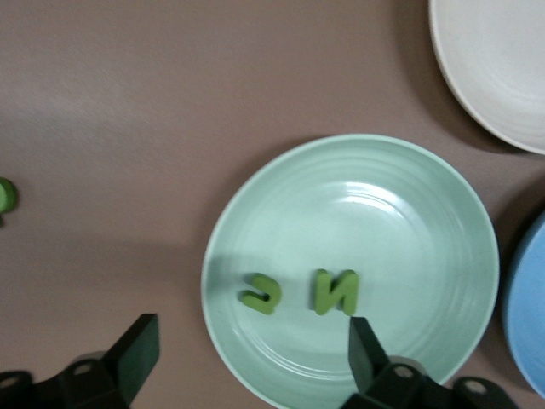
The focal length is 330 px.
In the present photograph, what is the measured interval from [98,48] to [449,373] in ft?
1.046

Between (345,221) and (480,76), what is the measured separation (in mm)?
132

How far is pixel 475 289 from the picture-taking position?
0.749 feet

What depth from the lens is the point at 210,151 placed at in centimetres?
22.1

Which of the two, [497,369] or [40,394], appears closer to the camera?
[40,394]

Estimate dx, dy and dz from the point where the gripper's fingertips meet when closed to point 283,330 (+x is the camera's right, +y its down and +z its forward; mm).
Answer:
(17, 26, 74)

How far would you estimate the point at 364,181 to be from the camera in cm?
22.3

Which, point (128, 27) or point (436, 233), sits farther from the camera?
point (436, 233)

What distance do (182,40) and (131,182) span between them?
9.8cm

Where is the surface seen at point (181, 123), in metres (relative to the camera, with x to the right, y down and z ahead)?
(-0.061, -0.055, 0.217)

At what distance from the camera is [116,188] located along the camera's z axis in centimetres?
22.0

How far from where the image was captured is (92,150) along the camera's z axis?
0.215 metres

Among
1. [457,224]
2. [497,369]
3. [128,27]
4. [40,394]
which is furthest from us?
[497,369]

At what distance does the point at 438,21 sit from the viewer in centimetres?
20.7

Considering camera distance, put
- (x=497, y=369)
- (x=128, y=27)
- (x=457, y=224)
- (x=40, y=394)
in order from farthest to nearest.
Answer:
1. (x=497, y=369)
2. (x=457, y=224)
3. (x=128, y=27)
4. (x=40, y=394)

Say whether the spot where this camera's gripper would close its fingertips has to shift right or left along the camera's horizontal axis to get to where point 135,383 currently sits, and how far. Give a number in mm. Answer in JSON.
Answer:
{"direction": "left", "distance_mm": 43}

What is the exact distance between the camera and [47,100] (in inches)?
8.21

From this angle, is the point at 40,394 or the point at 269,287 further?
the point at 269,287

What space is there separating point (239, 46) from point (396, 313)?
0.709 ft

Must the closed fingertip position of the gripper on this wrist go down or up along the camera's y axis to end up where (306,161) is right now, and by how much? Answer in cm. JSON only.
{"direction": "up", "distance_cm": 9.1}

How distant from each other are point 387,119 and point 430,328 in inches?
6.12

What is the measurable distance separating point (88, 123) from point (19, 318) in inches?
5.72

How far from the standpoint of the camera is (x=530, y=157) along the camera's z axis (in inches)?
9.33

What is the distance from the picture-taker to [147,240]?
0.227 meters

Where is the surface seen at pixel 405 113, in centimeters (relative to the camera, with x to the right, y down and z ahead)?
(9.0, -6.5, 22.6)

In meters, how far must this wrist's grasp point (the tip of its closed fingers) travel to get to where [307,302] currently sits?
0.080

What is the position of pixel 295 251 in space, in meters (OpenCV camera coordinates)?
(0.014, 0.030, 0.230)
